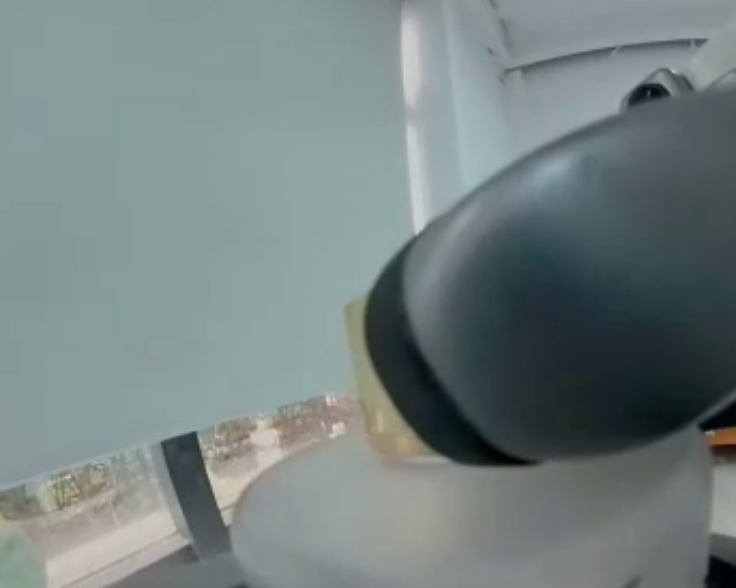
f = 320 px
Prompt: Work out how far the spot at (x=370, y=243) is from the camera's viewpoint. I need it in centimetres.
Response: About 114.1 centimeters

Prompt: Please report the distance between the lens and the spot at (x=436, y=177). I need it in centimetres.
Response: About 139.7 centimeters

Prompt: If I'm looking through this camera, how far away is the spot at (x=318, y=164)? I need it in centimetres.
Response: About 102.2 centimeters

Prompt: The spot at (x=318, y=164) is how far from the spot at (x=436, y=177)? I need it in centimetres.
Response: About 58.2 centimeters

Prompt: depth from camera for the spot at (x=217, y=307)
I need it in centimetres.
Response: About 72.5 centimeters

Prompt: Say how far the spot at (x=370, y=243) is from the spot at (x=335, y=376). I need it in centimetres.
Response: About 46.6 centimeters

Prompt: what is distance of the spot at (x=359, y=121) to the camera
I need it in centimetres.
Response: About 119.9 centimeters

